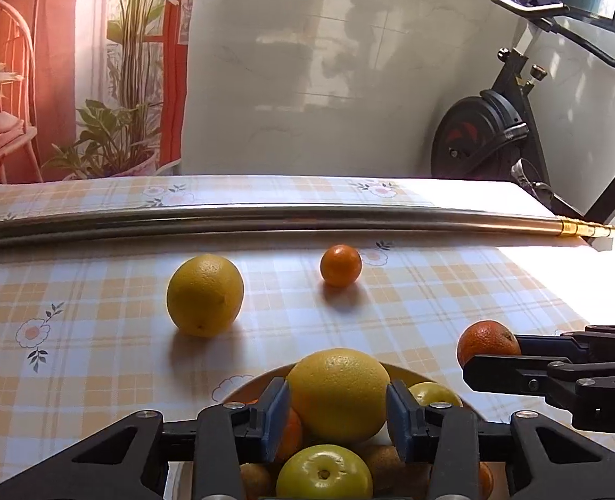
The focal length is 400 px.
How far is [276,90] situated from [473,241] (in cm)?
113.2

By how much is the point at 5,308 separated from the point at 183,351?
0.570 ft

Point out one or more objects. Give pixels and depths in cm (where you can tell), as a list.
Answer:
- loose yellow citrus (204, 296): 25.6 cm
- green apple (325, 470): 16.5 cm
- big yellow citrus (338, 390): 20.2 cm
- bowl (411, 378)
- loose small orange (339, 265): 33.7 cm
- exercise bike (502, 136): 113.6 cm

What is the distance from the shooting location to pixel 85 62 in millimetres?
770

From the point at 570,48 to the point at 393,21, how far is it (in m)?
0.676

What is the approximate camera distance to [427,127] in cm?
159.5

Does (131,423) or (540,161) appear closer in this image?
(131,423)

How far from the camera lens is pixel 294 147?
153.4 cm

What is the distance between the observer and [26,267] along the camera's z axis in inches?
12.28

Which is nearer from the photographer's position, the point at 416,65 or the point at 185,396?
the point at 185,396

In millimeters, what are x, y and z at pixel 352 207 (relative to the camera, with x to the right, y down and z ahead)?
(48, -46, 422)

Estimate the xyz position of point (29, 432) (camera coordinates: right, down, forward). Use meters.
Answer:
(-0.182, 0.109, 0.190)

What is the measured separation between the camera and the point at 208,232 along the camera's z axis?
385 millimetres

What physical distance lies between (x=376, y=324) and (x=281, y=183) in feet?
0.857

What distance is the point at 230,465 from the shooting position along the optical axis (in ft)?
0.230

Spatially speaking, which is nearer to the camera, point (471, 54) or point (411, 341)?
point (411, 341)

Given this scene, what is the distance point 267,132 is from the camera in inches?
57.85

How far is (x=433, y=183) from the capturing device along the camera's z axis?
0.606 metres
